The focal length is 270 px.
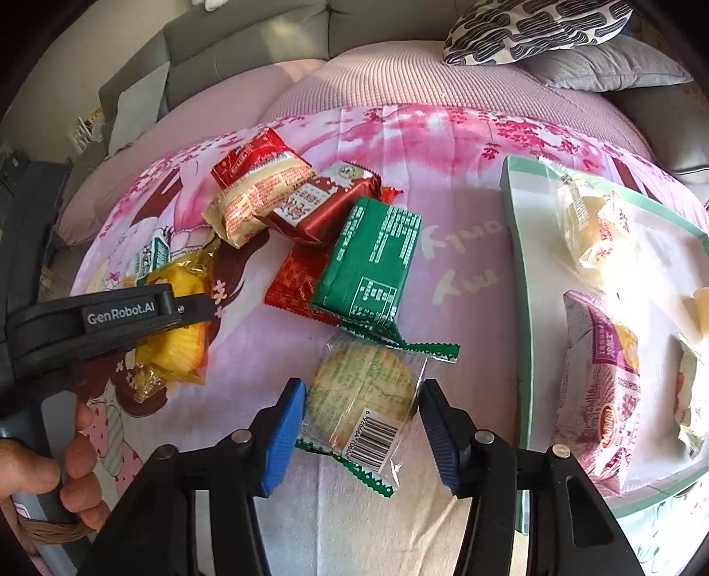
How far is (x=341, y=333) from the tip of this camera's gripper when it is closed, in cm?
3.1

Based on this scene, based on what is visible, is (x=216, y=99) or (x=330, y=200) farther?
(x=216, y=99)

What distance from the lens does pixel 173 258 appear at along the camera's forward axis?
0.223m

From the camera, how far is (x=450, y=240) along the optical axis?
0.553 feet

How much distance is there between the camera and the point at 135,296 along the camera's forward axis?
0.083 metres

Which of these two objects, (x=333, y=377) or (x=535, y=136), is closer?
(x=333, y=377)

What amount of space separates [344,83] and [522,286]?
0.414m

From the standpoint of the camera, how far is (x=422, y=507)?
11.0 centimetres

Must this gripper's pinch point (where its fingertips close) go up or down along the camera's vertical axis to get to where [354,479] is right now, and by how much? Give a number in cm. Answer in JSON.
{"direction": "down", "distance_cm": 4.9}

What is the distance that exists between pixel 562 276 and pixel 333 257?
0.145 m

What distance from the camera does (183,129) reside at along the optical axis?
0.446 metres

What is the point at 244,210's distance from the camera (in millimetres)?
177

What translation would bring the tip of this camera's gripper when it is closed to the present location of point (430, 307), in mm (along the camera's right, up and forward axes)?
(39, 40, 23)

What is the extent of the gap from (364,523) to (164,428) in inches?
6.10

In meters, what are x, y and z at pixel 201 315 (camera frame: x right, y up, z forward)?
(-0.101, -0.001, 0.153)

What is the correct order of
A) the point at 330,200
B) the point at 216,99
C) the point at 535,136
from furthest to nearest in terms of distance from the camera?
the point at 216,99 > the point at 535,136 > the point at 330,200

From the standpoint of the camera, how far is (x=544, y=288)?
0.140m

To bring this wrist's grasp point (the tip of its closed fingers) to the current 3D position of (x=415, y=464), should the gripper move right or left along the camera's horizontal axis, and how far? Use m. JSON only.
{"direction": "right", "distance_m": 0.027}

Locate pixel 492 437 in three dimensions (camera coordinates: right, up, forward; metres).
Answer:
(0.042, -0.040, 0.073)

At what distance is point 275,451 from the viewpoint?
0.076 m

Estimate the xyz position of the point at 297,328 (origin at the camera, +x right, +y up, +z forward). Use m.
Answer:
(-0.038, -0.009, 0.164)

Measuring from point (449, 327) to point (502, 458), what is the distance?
0.294ft

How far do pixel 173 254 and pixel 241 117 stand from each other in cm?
38.4

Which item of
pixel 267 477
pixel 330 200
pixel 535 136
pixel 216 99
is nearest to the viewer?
pixel 267 477

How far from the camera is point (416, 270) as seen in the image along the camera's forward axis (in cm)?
16.4

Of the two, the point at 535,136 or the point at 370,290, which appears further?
the point at 535,136

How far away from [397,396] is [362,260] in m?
0.069
